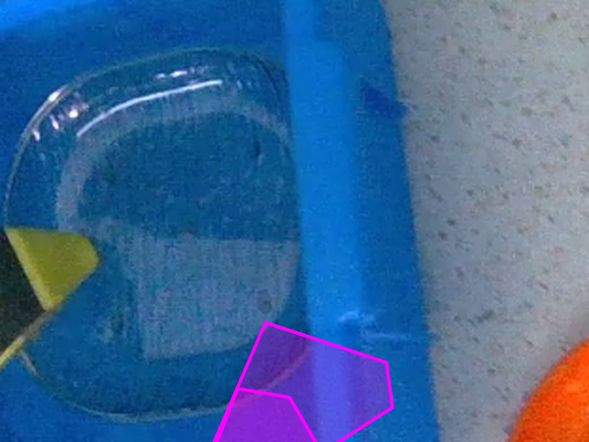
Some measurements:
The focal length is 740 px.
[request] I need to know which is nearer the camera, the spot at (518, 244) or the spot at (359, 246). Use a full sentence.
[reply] Between the spot at (518, 244) and the spot at (359, 246), the one that comes first in depth is the spot at (359, 246).
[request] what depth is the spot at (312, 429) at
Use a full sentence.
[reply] The camera is separated from the spot at (312, 429) by 31.7 cm.
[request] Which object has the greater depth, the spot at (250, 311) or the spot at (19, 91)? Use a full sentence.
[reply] Of the spot at (250, 311) and the spot at (19, 91), the more remote from the camera is the spot at (19, 91).
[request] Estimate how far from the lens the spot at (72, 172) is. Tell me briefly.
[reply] The scene depth at the spot at (72, 172) is 38.8 cm.
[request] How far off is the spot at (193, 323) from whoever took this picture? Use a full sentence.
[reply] In this image, the depth of the spot at (193, 323) is roughly 35.3 cm.
